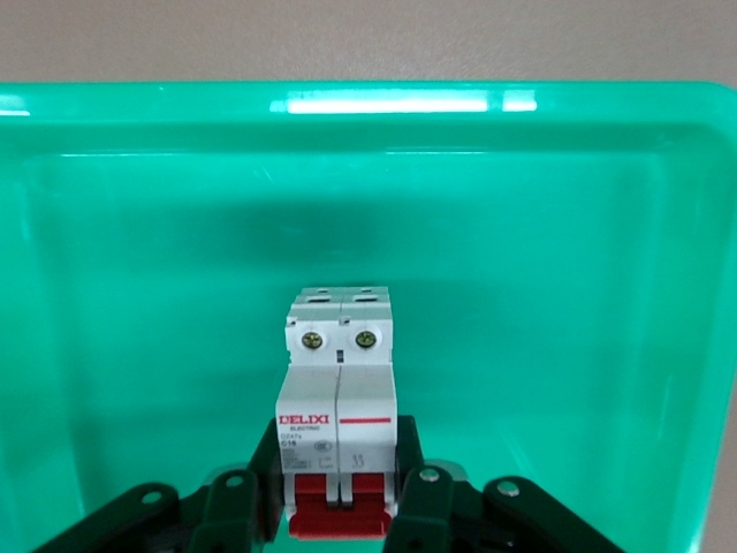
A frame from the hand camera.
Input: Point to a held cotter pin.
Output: not visible
Input: Locate the breaker with one point.
Output: (339,380)
Input: distance from camera to the point at (477,121) (inches)?
Output: 6.6
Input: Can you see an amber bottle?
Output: no
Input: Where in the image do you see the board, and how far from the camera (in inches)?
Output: not in view
